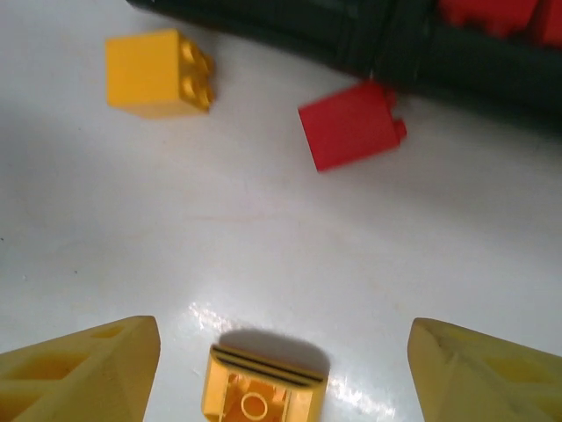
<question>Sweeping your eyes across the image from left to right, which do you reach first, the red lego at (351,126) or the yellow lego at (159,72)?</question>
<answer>the yellow lego</answer>
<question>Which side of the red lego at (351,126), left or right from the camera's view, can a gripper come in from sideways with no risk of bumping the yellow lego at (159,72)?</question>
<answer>right</answer>
